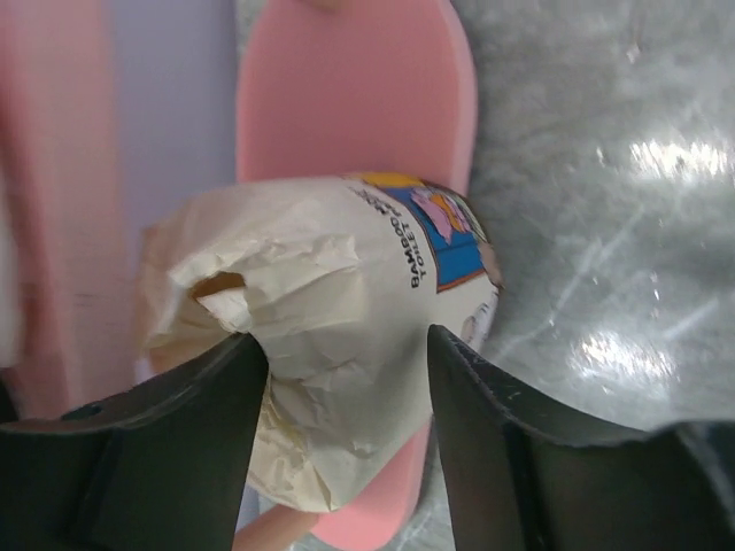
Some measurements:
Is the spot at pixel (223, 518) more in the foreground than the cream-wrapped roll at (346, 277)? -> Yes.
